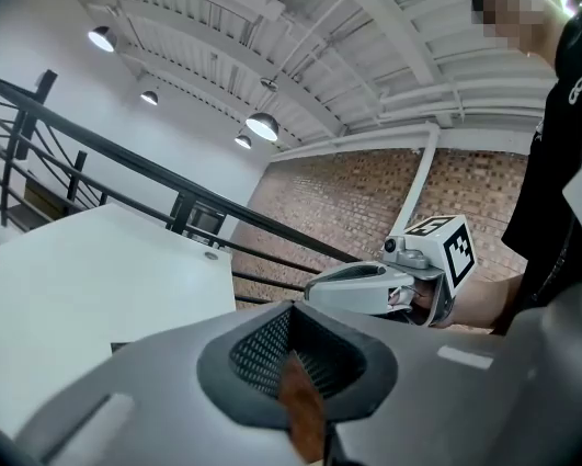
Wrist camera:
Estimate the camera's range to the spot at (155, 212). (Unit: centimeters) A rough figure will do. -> 72 centimeters
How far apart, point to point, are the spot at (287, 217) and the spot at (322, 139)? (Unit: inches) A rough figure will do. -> 80 inches
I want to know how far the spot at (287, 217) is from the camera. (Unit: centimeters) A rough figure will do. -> 323 centimeters
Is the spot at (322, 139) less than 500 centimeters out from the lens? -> yes
